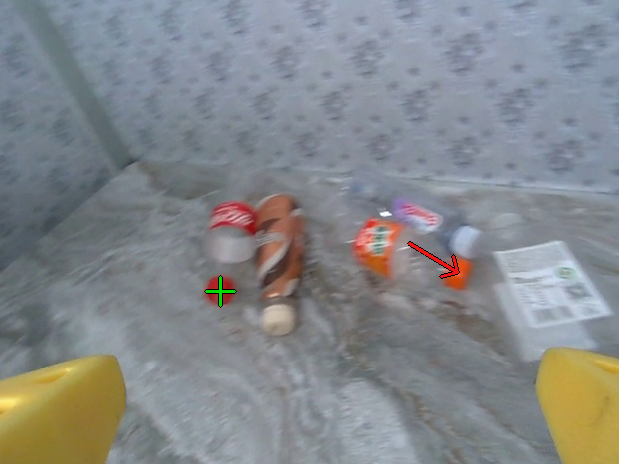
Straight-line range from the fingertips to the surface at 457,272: 0.32 m.
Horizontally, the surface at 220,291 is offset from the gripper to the left.
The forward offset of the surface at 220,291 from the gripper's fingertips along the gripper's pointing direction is 0.29 m.
